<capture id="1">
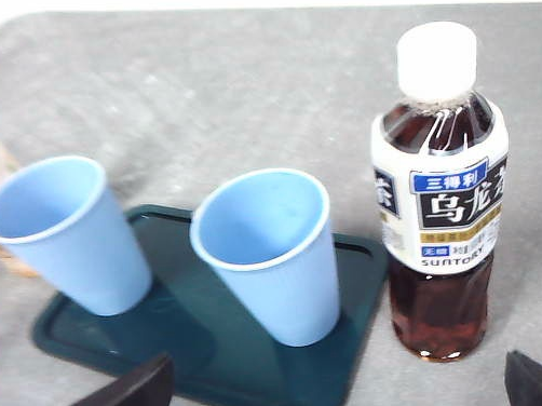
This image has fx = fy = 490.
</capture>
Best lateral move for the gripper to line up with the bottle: right.
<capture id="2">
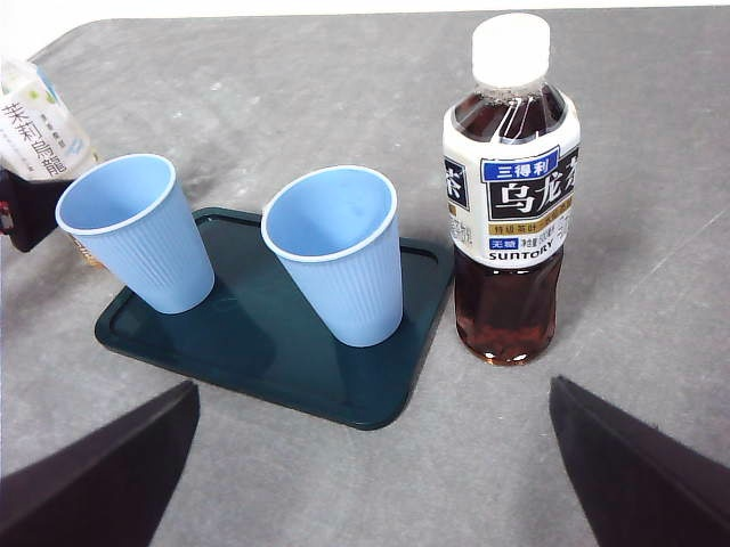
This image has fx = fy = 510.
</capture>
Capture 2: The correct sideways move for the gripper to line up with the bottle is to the right.
